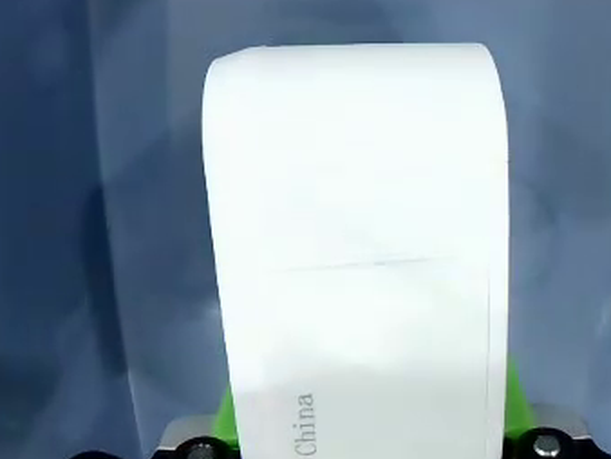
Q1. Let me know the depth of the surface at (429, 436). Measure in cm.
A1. 11.0 cm.

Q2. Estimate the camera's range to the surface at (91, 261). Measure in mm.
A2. 184 mm.

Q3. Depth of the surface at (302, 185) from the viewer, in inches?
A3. 3.9 in.

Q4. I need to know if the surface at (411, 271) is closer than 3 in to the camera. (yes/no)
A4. No.

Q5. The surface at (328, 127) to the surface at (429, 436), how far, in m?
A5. 0.056 m.

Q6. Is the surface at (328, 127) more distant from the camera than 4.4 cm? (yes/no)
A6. Yes.

